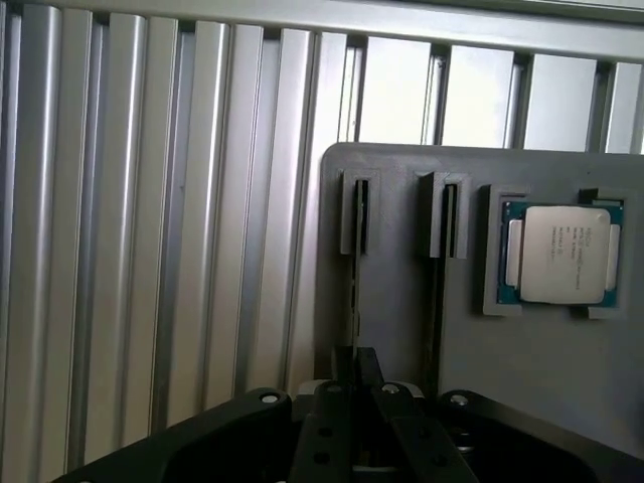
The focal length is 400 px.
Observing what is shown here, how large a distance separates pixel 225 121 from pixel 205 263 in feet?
0.223

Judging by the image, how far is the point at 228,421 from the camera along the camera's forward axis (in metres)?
0.091

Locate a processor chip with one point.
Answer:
(562, 254)

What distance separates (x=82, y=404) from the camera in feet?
0.635

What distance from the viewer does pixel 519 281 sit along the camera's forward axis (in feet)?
0.562

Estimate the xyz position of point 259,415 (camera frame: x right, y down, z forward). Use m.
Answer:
(-0.015, 0.041, 0.095)

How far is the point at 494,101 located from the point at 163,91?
6.16 inches

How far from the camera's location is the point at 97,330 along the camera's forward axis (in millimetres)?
190

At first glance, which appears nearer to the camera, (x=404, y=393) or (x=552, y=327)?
(x=404, y=393)

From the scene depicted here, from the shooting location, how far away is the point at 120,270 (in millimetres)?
189

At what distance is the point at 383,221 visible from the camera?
18.3cm

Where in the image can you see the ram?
(354,292)

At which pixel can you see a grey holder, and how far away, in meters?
(404, 332), 0.185 meters

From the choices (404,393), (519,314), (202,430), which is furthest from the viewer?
(519,314)

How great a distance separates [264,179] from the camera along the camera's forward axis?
18.9 cm

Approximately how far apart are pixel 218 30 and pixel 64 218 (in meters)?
0.115

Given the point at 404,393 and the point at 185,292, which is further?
the point at 185,292

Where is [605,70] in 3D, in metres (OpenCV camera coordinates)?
(0.137, -0.085, 0.189)

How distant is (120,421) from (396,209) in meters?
0.169

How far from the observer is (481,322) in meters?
0.184
